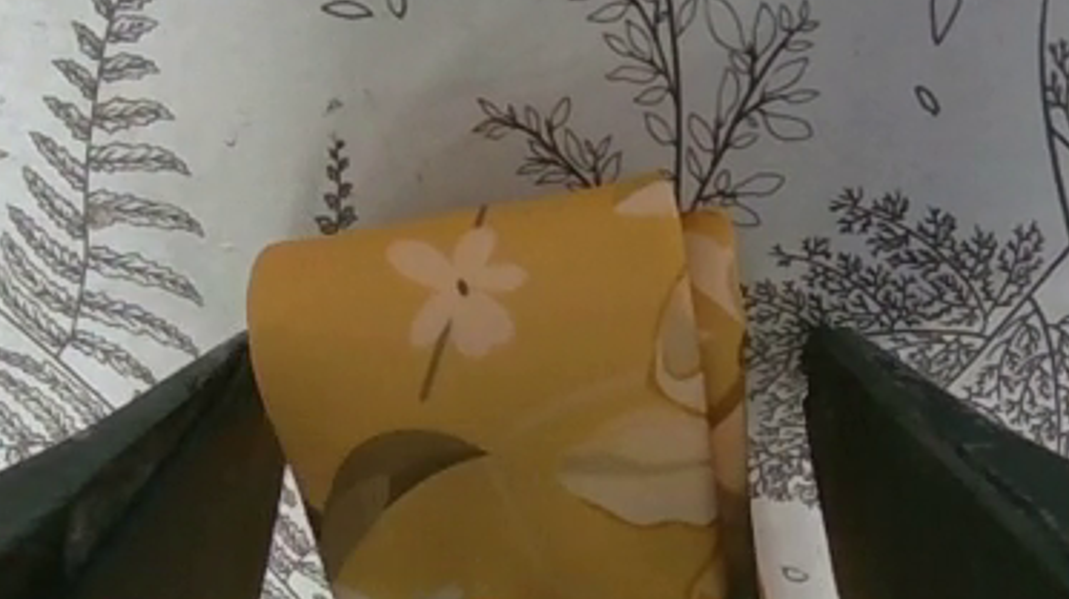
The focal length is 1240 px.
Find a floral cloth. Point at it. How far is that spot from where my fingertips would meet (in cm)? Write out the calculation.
Where the fingertips would meet: at (544, 350), depth ≈ 14.9 cm
Floral cloth: at (500, 342), depth ≈ 11.4 cm
Forward = object depth - fingertip depth = 11.4 - 14.9 = -3.5 cm
Right of the fingertips ≈ -0.4 cm
Down from the fingertips ≈ -0.5 cm
Straight-line distance = √(forward² + right² + down²) = √((-3.5)² + (-0.4)² + (-0.5)²) = 3.6 cm
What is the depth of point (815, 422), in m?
0.14
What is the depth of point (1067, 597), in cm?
7.3
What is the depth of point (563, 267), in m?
0.11
